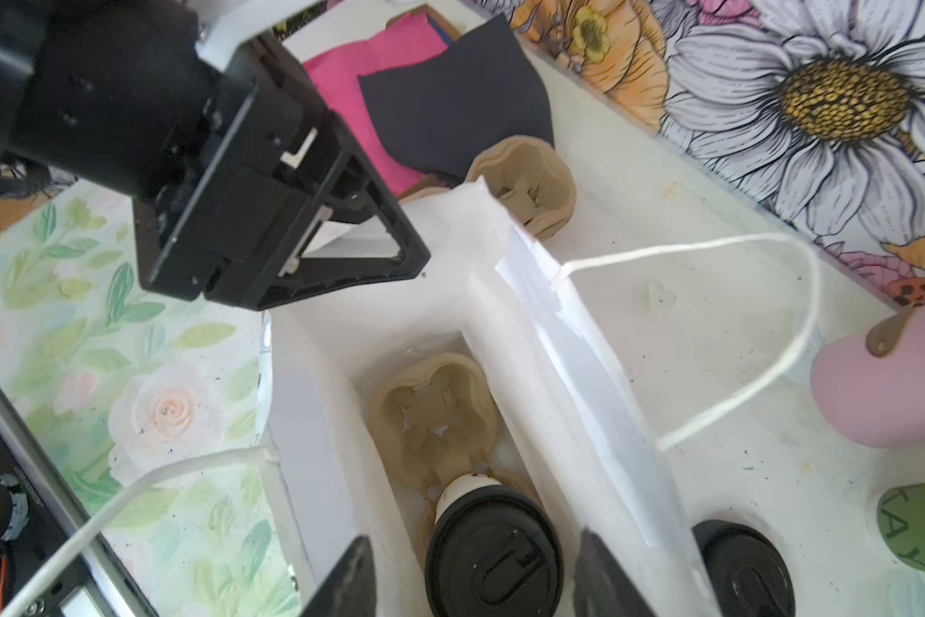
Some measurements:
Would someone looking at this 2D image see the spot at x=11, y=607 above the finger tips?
no
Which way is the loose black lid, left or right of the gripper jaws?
right
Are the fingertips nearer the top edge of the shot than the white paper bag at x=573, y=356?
no
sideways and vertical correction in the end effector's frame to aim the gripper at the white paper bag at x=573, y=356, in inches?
right 1.9 inches, down 0.9 inches
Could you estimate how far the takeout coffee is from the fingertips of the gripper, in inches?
7.4 inches
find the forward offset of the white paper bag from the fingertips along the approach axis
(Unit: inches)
4.3 inches
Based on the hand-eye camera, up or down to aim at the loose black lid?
down
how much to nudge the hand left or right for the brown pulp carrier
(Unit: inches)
left 1.5 inches
